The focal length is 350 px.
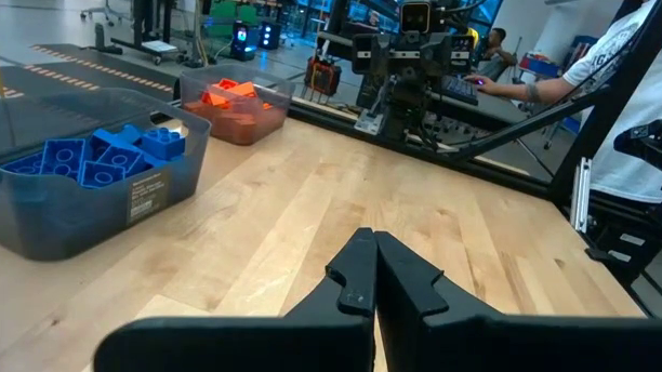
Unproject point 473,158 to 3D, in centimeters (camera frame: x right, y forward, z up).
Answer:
(31.8, 77.6, 6.1)

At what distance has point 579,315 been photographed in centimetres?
39.0

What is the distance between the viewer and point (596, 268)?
0.502 meters

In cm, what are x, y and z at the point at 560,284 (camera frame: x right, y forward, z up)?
(29.5, 43.8, -12.7)

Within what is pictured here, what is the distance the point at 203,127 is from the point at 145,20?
505.8 cm

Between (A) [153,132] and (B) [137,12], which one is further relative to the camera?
(B) [137,12]

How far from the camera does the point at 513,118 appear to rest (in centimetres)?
118.4

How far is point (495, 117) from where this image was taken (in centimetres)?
115.7

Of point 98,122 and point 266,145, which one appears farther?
point 266,145

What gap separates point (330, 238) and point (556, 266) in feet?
1.078

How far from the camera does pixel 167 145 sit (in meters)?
0.389

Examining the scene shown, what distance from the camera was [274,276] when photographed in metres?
0.329

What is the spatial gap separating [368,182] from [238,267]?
0.298 metres

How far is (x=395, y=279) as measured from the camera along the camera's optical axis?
0.242 ft

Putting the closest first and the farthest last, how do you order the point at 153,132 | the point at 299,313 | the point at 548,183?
1. the point at 299,313
2. the point at 153,132
3. the point at 548,183

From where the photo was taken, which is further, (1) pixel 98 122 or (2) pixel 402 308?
(1) pixel 98 122

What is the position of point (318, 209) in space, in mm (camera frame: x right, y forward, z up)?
(-16, 457, -30)

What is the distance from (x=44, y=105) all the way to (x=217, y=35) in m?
5.320

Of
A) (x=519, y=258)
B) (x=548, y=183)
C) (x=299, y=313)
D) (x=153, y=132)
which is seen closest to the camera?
(x=299, y=313)

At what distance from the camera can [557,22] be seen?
3606 millimetres

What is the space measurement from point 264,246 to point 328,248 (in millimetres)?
70

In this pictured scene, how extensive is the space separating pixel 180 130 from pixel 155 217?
0.122 meters

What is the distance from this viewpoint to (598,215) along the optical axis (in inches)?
27.90
